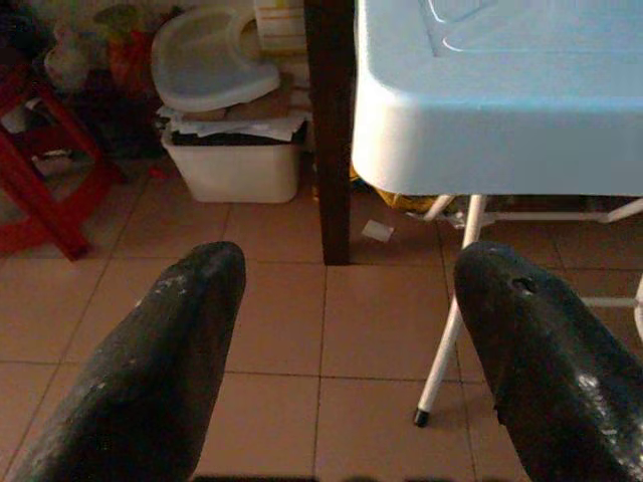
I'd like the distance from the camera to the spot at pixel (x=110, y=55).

1.053 m.

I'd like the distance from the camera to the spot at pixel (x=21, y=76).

0.835 m.

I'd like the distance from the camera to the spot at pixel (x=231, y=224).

1.043 m.

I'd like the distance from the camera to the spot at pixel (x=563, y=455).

0.061 m.

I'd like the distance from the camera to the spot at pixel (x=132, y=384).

0.057 m.

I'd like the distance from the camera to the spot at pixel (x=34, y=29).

1.018 m.

